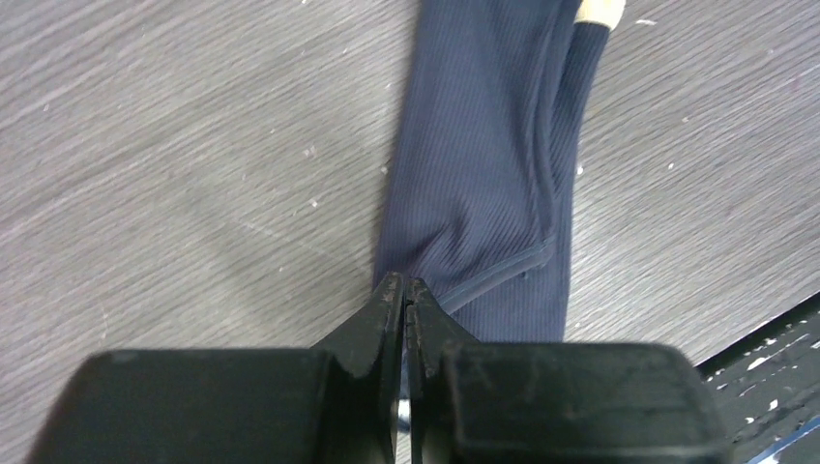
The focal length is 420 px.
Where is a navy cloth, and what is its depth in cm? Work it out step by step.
Location: (477, 226)
Endpoints: (395, 150), (573, 176)
Apparent size = √((573 - 395)² + (176 - 150)²) = 180 px
Real size ≈ 8.4 cm
Distance from the camera = focal length × real size / apparent size = 420 × 8.4 / 180 = 19.6 cm
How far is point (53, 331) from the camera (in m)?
0.177
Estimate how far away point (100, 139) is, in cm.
17.0
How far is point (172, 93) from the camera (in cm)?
17.2
